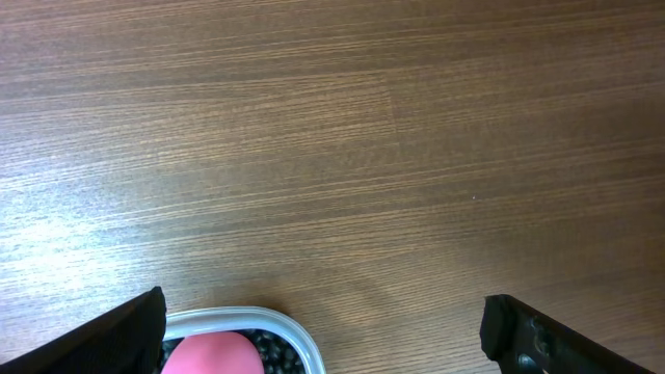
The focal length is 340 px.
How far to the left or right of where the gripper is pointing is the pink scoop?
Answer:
left: 6.9 cm
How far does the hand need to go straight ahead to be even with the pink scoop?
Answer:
roughly 7.0 cm
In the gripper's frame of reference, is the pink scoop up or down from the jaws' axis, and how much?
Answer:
down: 10.4 cm
